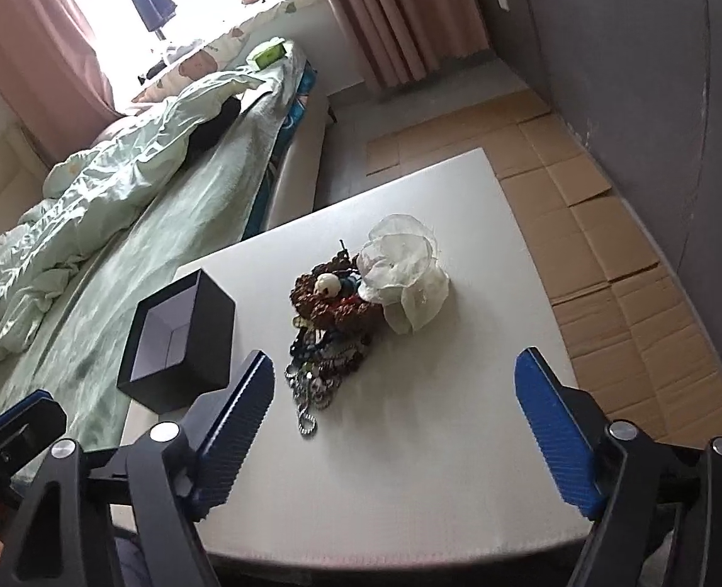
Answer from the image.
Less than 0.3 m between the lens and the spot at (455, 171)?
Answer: No.
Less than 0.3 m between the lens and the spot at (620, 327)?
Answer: No.
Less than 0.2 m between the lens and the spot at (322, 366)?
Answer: No.
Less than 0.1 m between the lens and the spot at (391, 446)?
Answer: No.
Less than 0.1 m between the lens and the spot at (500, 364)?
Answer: No.
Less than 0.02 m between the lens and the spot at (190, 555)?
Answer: No.
